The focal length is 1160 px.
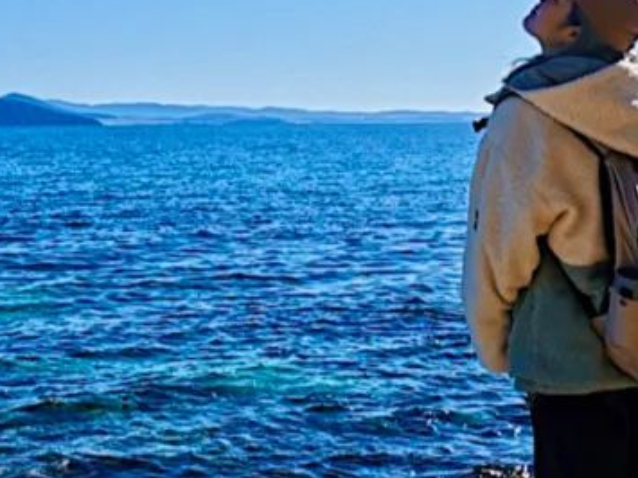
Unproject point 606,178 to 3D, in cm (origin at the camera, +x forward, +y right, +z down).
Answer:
(476, 116, -25)

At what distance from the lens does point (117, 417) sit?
48.4 ft

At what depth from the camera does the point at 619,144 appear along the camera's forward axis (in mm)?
4719

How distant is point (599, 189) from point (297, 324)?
56.9ft

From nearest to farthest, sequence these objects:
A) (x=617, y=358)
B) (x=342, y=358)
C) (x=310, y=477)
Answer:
(x=617, y=358)
(x=310, y=477)
(x=342, y=358)

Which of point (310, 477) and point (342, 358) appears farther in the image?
point (342, 358)

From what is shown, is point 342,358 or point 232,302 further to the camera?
point 232,302

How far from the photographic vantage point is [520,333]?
4820 millimetres

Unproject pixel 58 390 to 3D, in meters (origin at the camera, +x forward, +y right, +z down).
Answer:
(16.16, -3.64, 2.11)

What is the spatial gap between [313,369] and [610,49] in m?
13.4

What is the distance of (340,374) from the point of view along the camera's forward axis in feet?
57.7

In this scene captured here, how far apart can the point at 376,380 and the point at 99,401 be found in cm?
413

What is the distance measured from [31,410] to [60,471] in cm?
278

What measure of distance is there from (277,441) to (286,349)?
18.4 ft

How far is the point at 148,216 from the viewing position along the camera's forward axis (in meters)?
46.7

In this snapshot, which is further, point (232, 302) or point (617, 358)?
point (232, 302)

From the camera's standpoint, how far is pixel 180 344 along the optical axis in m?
19.8

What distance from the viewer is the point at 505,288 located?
486cm

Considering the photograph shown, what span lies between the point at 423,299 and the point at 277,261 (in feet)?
24.9

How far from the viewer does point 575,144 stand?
4.70 metres

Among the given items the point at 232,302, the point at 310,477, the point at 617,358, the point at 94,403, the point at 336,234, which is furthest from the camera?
the point at 336,234

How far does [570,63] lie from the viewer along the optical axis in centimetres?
474

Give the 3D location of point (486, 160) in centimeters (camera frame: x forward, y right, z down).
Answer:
(486, 69, -33)
